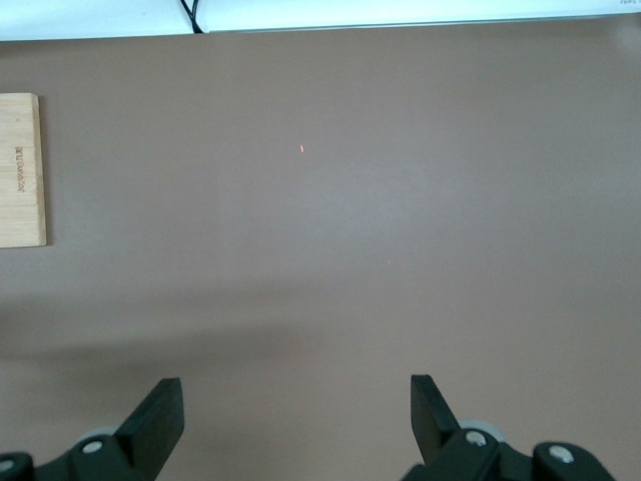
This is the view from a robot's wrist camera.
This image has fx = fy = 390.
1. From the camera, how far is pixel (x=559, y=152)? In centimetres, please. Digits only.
64.0
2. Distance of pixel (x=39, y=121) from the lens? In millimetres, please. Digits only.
609
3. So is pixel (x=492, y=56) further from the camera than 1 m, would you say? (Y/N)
N
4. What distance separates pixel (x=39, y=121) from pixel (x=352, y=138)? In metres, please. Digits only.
0.498
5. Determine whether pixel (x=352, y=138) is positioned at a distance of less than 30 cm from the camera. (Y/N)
N
